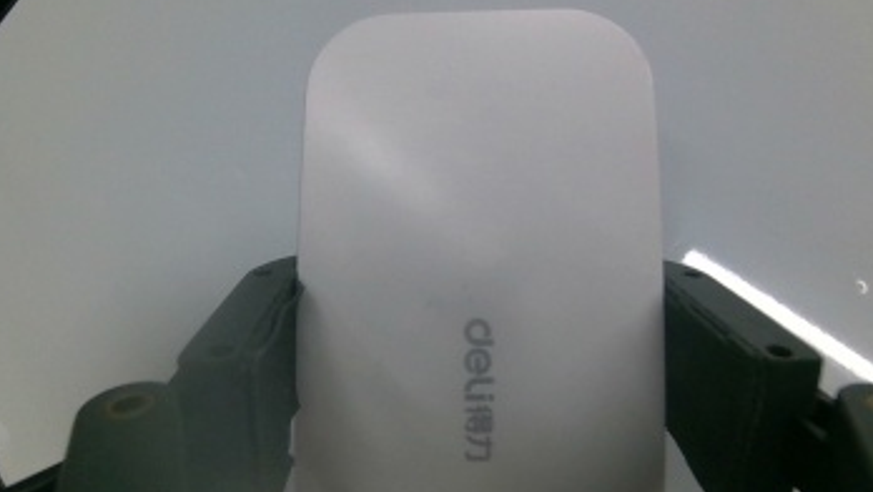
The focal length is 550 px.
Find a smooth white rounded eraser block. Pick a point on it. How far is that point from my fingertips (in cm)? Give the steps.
Where the fingertips would meet: pixel (463, 292), depth ≈ 11.2 cm
Smooth white rounded eraser block: pixel (482, 412), depth ≈ 8.4 cm
Ahead = object depth − fingertip depth = 8.4 − 11.2 = -2.8 cm
Right of the fingertips ≈ 0.1 cm
Down from the fingertips ≈ 1.7 cm
Total distance = √(ahead² + right² + down²) = √((-2.8)² + 0.1² + 1.7²) = 3.3 cm
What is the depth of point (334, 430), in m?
0.09
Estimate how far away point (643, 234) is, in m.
0.09
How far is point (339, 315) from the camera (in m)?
0.09
